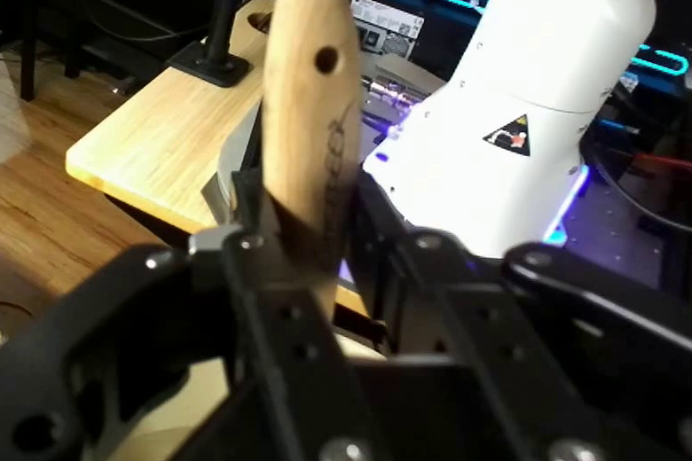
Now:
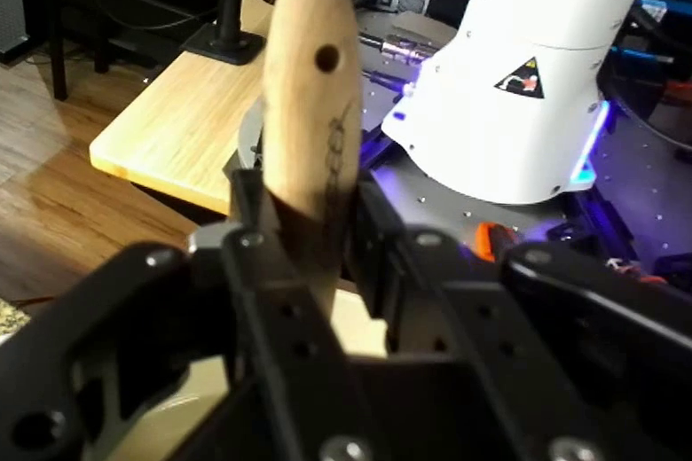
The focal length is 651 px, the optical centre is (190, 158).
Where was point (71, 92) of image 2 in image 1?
[38, 93]
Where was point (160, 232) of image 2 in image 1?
[112, 244]
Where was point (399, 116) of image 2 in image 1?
[382, 157]
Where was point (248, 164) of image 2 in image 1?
[231, 185]
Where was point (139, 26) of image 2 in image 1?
[122, 35]
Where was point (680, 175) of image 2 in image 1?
[642, 244]
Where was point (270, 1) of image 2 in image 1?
[258, 24]
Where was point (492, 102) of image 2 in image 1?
[478, 153]
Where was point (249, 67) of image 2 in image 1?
[234, 91]
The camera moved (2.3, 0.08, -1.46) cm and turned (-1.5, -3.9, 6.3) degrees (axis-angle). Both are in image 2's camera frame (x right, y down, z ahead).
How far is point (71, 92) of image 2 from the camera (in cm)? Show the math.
Same point in image 1: (38, 93)
Lens distortion: small
Corrected for the turn = (38, 93) rotated by (1.5, 3.9, -6.3) degrees = (77, 91)
Shift in x = 77 − 71 = 6 px, too small to triangulate
Depth by eye ≈ 232.7 cm
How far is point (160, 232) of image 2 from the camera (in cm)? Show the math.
Same point in image 1: (112, 244)
Lens distortion: small
Corrected for the turn = (112, 244) rotated by (1.5, 3.9, -6.3) degrees = (166, 232)
Shift in x = 166 − 160 = 6 px, too small to triangulate
Depth by eye ≈ 180.6 cm
